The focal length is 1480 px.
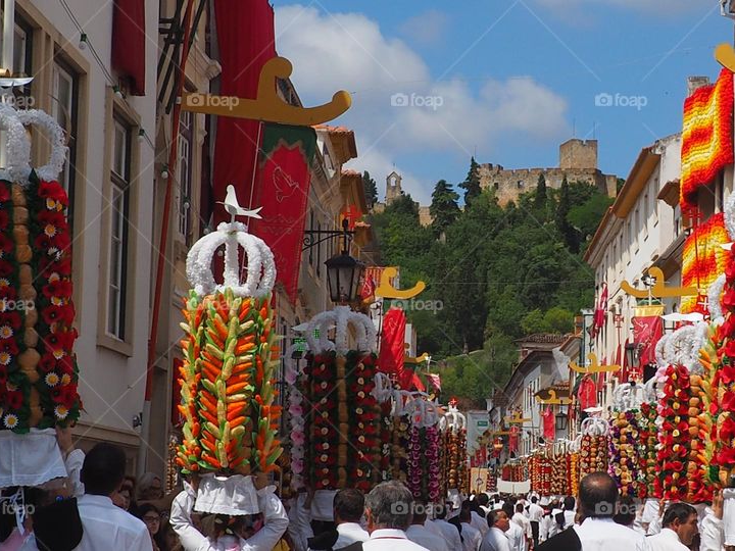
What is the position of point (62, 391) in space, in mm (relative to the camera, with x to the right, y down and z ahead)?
(-1630, 620, 7937)

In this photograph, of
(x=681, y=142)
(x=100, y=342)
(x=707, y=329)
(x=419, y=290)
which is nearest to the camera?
(x=707, y=329)

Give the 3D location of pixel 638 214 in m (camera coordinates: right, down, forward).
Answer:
(10.74, -2.41, 58.33)

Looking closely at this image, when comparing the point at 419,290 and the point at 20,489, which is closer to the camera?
the point at 20,489

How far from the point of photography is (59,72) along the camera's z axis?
1529 centimetres

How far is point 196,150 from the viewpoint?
22196mm

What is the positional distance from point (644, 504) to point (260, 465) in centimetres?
1060

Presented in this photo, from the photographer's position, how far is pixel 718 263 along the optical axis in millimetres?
32352

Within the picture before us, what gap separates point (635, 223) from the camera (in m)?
59.0

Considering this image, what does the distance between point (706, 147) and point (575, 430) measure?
34.2m

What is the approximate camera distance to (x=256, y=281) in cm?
1139

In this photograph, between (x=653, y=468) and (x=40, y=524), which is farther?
(x=653, y=468)

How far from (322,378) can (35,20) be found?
4726mm

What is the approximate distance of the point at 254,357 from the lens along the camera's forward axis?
436 inches

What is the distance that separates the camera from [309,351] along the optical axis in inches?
627

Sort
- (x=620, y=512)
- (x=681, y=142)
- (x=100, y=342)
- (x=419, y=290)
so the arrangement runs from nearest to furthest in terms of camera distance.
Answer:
(x=620, y=512) → (x=100, y=342) → (x=419, y=290) → (x=681, y=142)

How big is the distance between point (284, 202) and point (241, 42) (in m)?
2.58

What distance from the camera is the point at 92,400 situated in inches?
640

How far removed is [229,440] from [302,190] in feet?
27.7

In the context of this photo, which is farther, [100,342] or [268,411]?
[100,342]

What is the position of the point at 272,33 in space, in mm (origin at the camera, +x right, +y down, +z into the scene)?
(-1322, -3359, 20499)

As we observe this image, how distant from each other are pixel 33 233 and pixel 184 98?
7533mm

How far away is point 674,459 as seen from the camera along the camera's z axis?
49.2 ft
